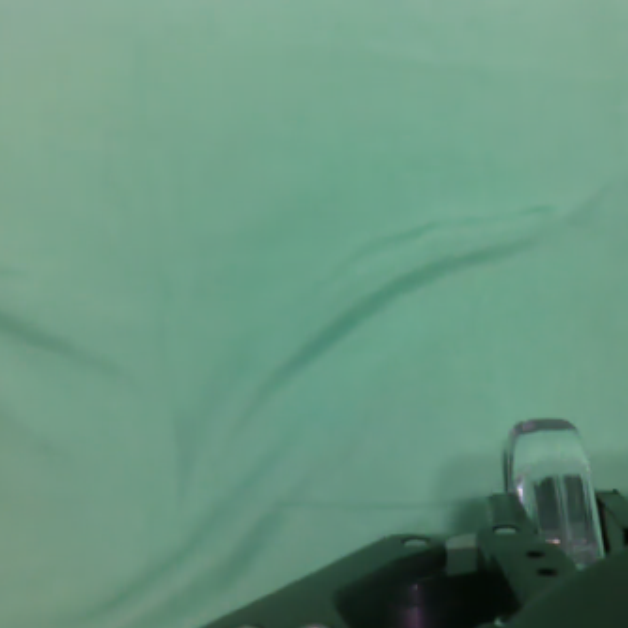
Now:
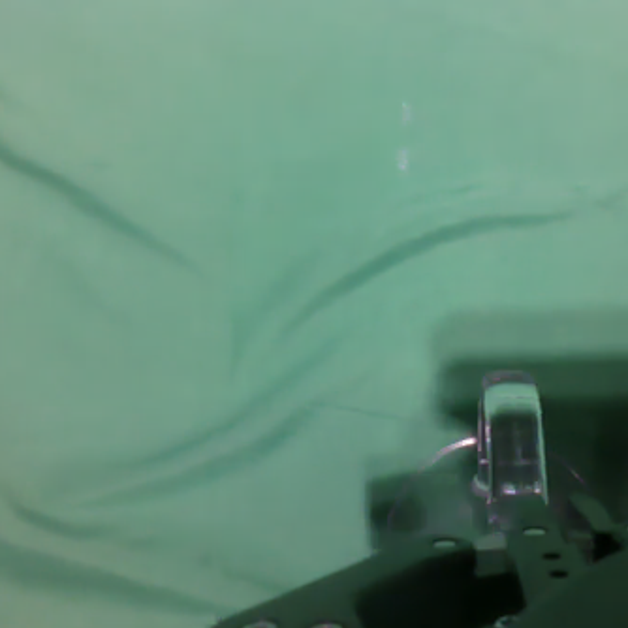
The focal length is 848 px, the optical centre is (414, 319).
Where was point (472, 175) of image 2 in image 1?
[422, 214]
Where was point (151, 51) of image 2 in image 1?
[45, 139]
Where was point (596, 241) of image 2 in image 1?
[573, 263]
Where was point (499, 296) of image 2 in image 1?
[476, 343]
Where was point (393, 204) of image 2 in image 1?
[339, 260]
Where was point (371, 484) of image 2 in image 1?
hidden
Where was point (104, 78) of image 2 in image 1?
out of view
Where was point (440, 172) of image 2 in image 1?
[386, 216]
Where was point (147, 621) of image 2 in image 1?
out of view
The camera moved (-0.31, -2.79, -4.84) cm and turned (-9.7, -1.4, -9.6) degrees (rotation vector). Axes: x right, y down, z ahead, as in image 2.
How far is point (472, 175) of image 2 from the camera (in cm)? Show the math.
Match in image 1: (422, 214)
Lens distortion: small
With the camera's turn undone = (422, 214) rotated by (9.7, 1.4, 9.6) degrees = (474, 69)
Shift in y = 69 - 175 = -106 px
Pixels from centre = 69 - 319 = -250 px
Depth = (focal length * move down - pixels from centre * move ahead) / shift = (848 * (-2.79) - (-250) * (-4.84)) / (-106) = (-2365.92 - 1210) / (-106) = -3575.92 / (-106) = 33.7 cm
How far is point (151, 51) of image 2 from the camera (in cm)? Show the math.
Match in image 1: (45, 139)
Lens distortion: small
With the camera's turn undone = (45, 139) rotated by (9.7, 1.4, 9.6) degrees = (98, -77)
Shift in y = -77 - 51 = -128 px
Pixels from centre = -77 - 319 = -396 px
Depth = (focal length * move down - pixels from centre * move ahead) / shift = (848 * (-2.79) - (-396) * (-4.84)) / (-128) = (-2365.92 - 1916.64) / (-128) = -4282.56 / (-128) = 33.5 cm
